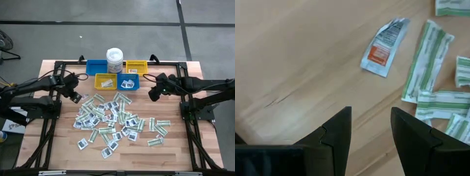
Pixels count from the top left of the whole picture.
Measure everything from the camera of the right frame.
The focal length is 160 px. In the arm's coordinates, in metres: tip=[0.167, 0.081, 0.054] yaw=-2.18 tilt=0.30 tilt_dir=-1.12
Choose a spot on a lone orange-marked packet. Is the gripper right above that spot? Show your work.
Lone orange-marked packet: at (383, 46)
Going straight down, the gripper lands at: (359, 102)
Offset right in the image ≈ 0.024 m
Offset up in the image ≈ 0.058 m
Image right, in the arm's axes = (cos(yaw), sin(yaw)) = (cos(-2.18), sin(-2.18)) = (-0.572, -0.820)
Image up, in the arm's axes = (-sin(yaw), cos(yaw)) = (0.820, -0.572)
Move = offset right × image right + offset up × image up = 0.024 × (-0.572, -0.820) + 0.058 × (0.820, -0.572) = (0.034, -0.053) m
New position = tip + move = (0.167, 0.081) + (0.034, -0.053) = (0.201, 0.028) m
Length of the move = √(0.034² + (-0.053)²) = 0.063 m
Lined up (within 0.02 m)? 0.063 ≥ 0.02, so no
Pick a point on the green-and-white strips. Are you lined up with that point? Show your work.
Green-and-white strips: at (426, 58)
Going straight down, the gripper lands at: (359, 102)
Offset right in the image ≈ 0.072 m
Offset up in the image ≈ 0.047 m
Image right, in the arm's axes = (cos(yaw), sin(yaw)) = (cos(-2.18), sin(-2.18)) = (-0.572, -0.820)
Image up, in the arm's axes = (-sin(yaw), cos(yaw)) = (0.820, -0.572)
Move = offset right × image right + offset up × image up = 0.072 × (-0.572, -0.820) + 0.047 × (0.820, -0.572) = (-0.003, -0.086) m
New position = tip + move = (0.167, 0.081) + (-0.003, -0.086) = (0.164, -0.005) m
Length of the move = √((-0.003)² + (-0.086)²) = 0.086 m
Lined up (within 0.02 m)? 0.086 ≥ 0.02, so no
